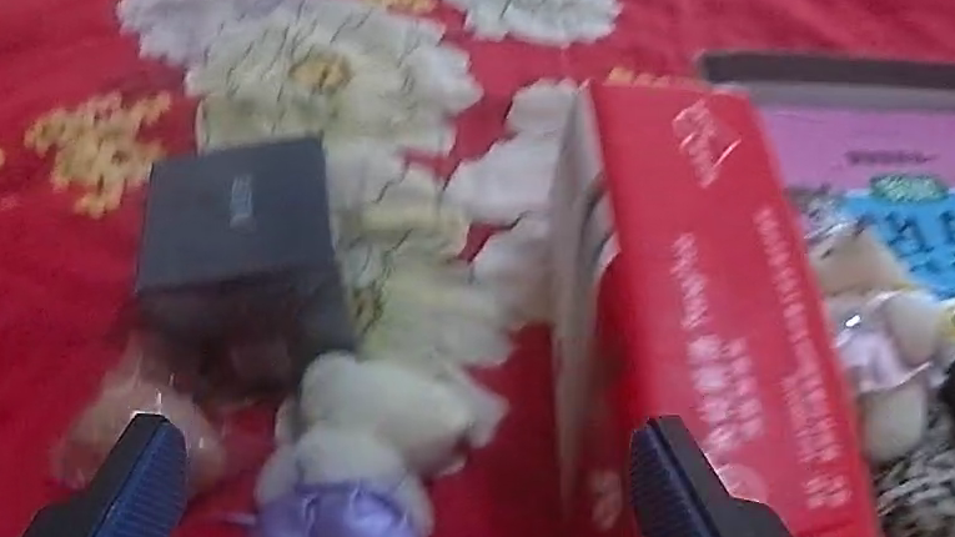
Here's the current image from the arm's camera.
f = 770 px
**What's the grasp width for the dark box at [239, 267]? Measure in m.**
A grasp on the dark box at [239, 267] requires a jaw opening of about 0.070 m.

**What's the camera's distance to the red box at [689, 307]? Measure in m.**
The range from the camera to the red box at [689, 307] is 0.205 m.

